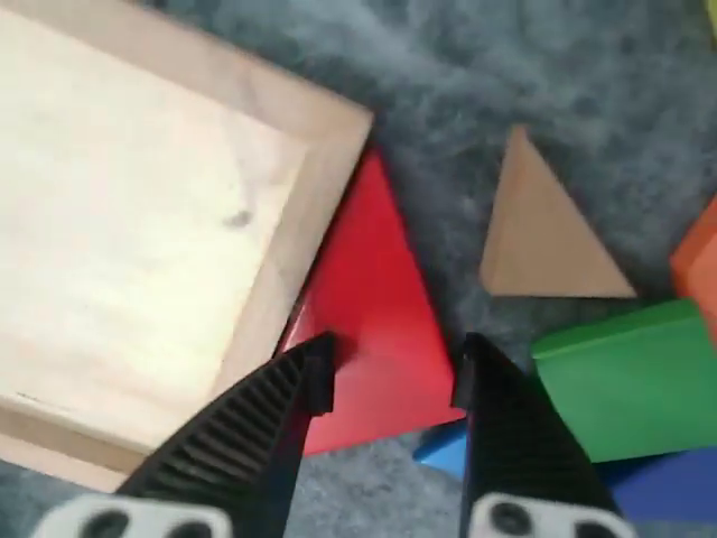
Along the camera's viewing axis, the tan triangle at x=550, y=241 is 11 centimetres out.
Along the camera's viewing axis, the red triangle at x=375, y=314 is 12 centimetres out.
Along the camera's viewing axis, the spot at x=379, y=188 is 10 centimetres out.
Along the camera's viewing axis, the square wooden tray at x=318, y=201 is 10 centimetres out.
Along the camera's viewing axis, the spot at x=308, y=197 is 10 centimetres out.
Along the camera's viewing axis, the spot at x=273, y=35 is 9 centimetres out.
